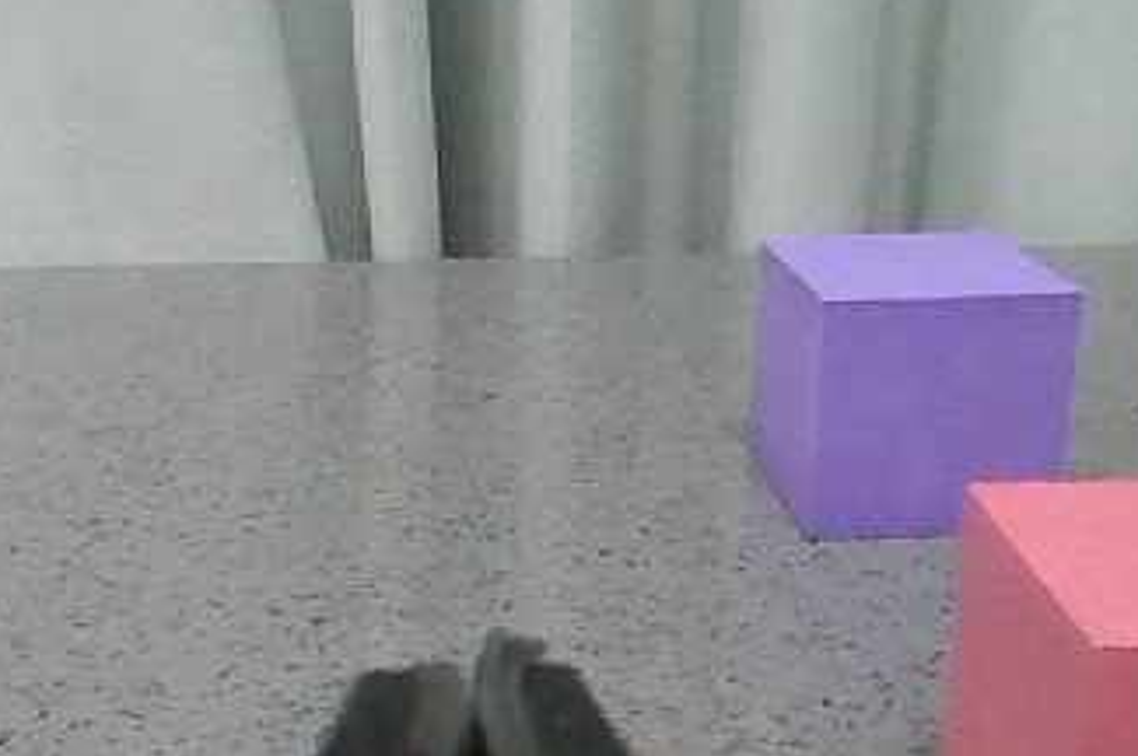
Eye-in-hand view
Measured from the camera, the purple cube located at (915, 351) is 39.3 centimeters away.
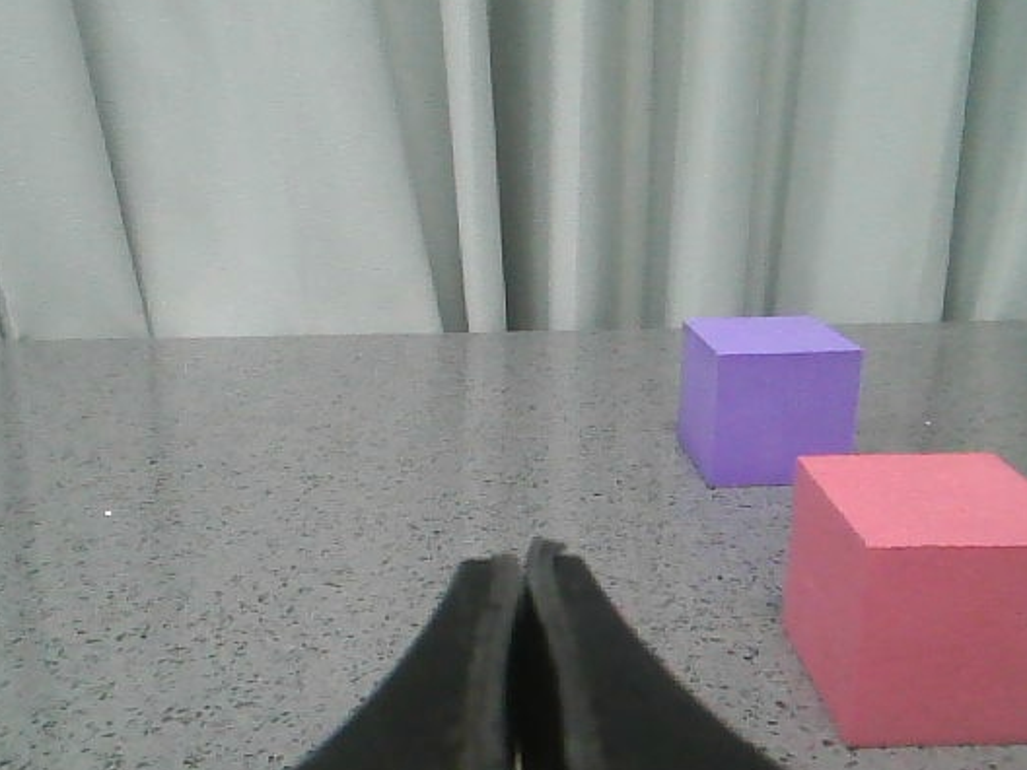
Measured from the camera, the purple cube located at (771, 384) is 39.3 centimeters away.
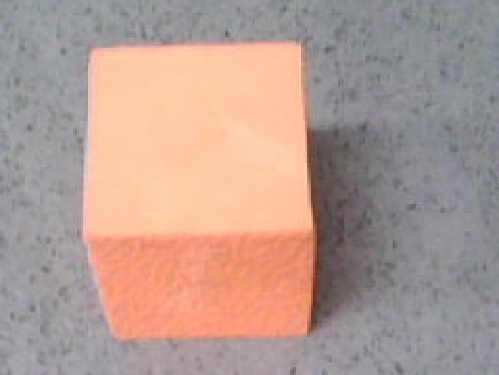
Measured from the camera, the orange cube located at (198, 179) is 24.2 centimeters away.
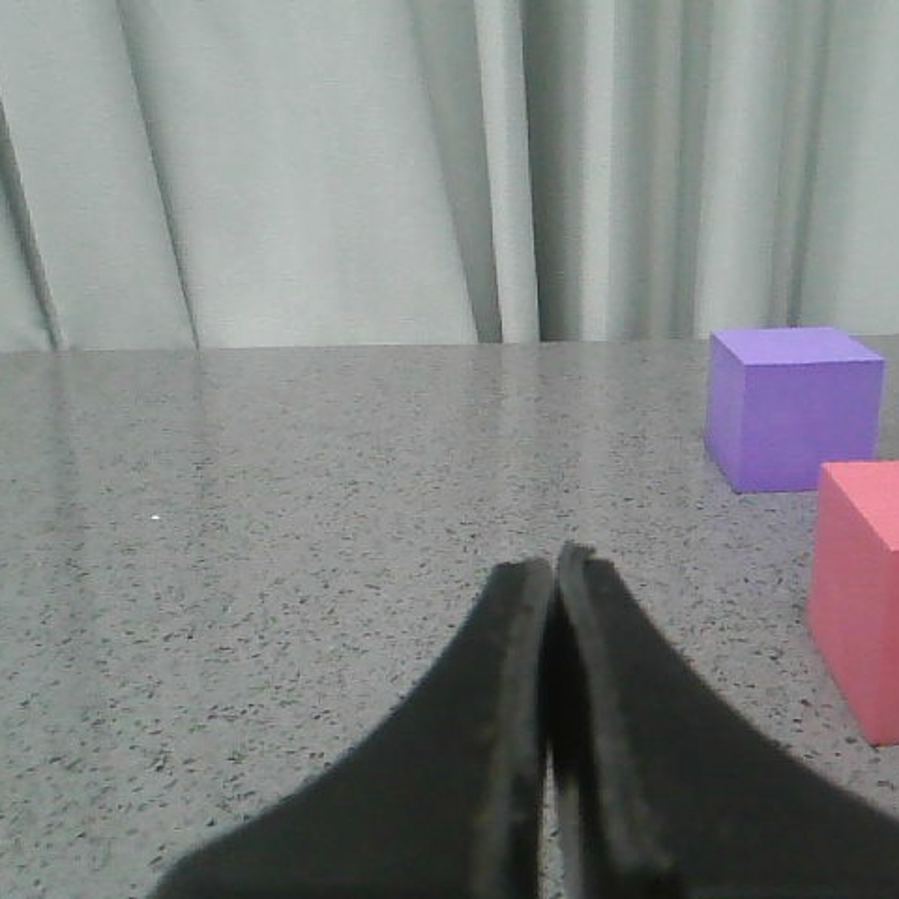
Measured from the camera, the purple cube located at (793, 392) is 39.2 centimeters away.
